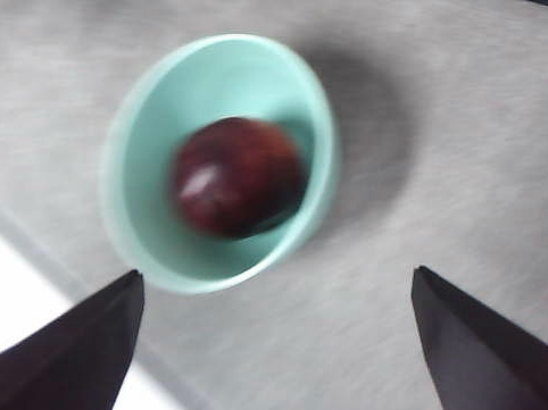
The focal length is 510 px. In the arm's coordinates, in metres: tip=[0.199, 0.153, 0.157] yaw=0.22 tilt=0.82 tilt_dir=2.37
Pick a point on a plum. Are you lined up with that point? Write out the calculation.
Plum: pixel (239, 180)
Where the gripper would land if it went straight down: (423, 300)
Offset right in the picture ≈ -0.066 m
Offset up in the picture ≈ 0.051 m
Picture right, in the arm's axes = (cos(yaw), sin(yaw)) = (cos(0.22), sin(0.22)) = (0.976, 0.218)
Picture up, in the arm's axes = (-sin(yaw), cos(yaw)) = (-0.218, 0.976)
Move = offset right × picture right + offset up × picture up = -0.066 × (0.976, 0.218) + 0.051 × (-0.218, 0.976) = (-0.076, 0.035) m
Target = tip + move = (0.199, 0.153) + (-0.076, 0.035) = (0.123, 0.188) m
Length of the move = √((-0.076)² + 0.035²) = 0.084 m
Lined up (within 0.02 m)? 0.084 ≥ 0.02, so no
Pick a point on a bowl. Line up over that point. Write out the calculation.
Bowl: pixel (218, 77)
Where the gripper would land if it went straight down: (423, 300)
Offset right in the picture ≈ -0.094 m
Offset up in the picture ≈ 0.116 m
Picture right, in the arm's axes = (cos(yaw), sin(yaw)) = (cos(0.22), sin(0.22)) = (0.976, 0.218)
Picture up, in the arm's axes = (-sin(yaw), cos(yaw)) = (-0.218, 0.976)
Move = offset right × picture right + offset up × picture up = -0.094 × (0.976, 0.218) + 0.116 × (-0.218, 0.976) = (-0.117, 0.093) m
Target = tip + move = (0.199, 0.153) + (-0.117, 0.093) = (0.082, 0.246) m
Length of the move = √((-0.117)² + 0.093²) = 0.149 m
Lined up before moving (within 0.02 m)? 0.149 ≥ 0.02, so no
